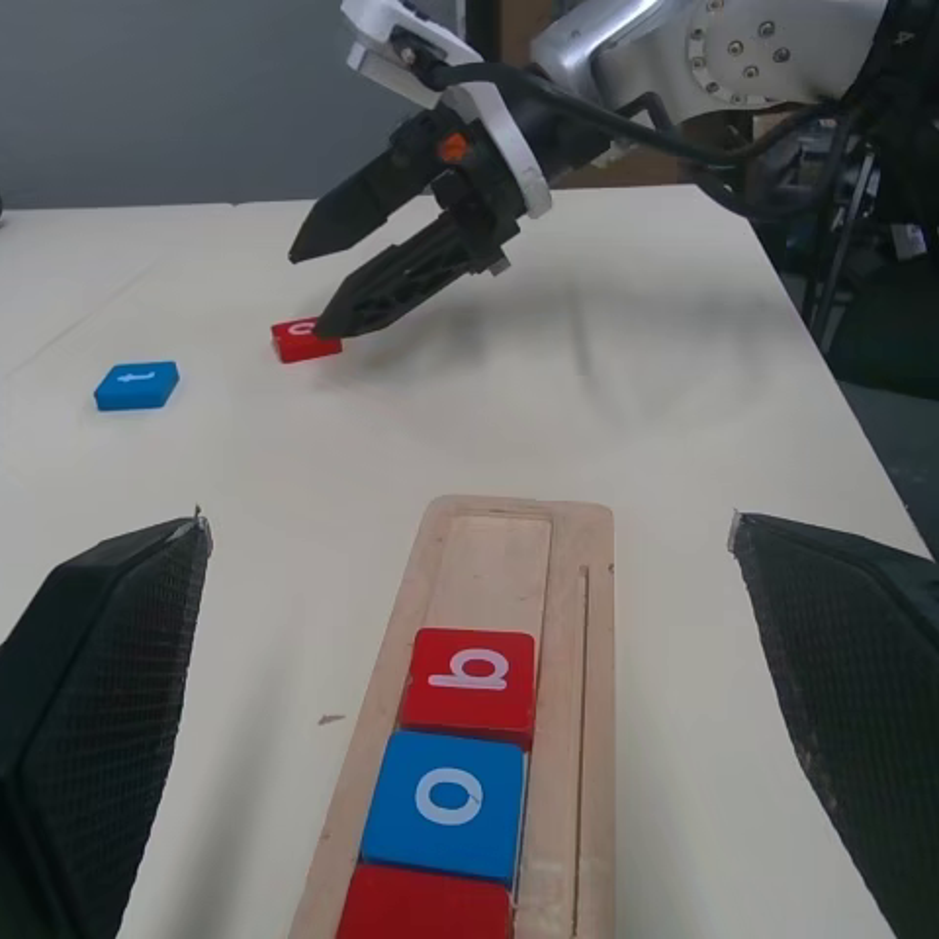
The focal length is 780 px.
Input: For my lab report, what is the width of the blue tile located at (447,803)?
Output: Edge to edge, the blue tile located at (447,803) spans 2.8 cm.
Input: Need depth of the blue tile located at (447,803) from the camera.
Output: Along the camera's viewing axis, the blue tile located at (447,803) is 14.7 cm out.
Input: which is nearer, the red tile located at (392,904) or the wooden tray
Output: In the comparison between the red tile located at (392,904) and the wooden tray, the closer to the camera is the red tile.
